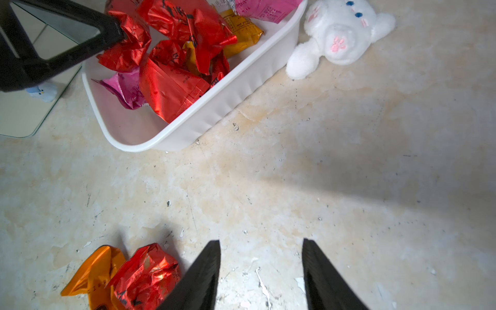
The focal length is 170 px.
Question: How far away along the pointing direction is the creased pink foil packet at pixel (123, 84) from the gripper fingertips in centimeters? Roughly is fine. Return JSON.
Answer: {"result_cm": 14}

Question: How much up-down offset separates the small white plush toy at pixel (343, 25) from the TCP's approach line in the tool frame in centimeters? Roughly is fine. Return JSON. Count down as positive.
Answer: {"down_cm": -12}

Question: Is the creased pink foil packet at pixel (123, 84) left or right of the robot hand? Return JSON.
Answer: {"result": "left"}

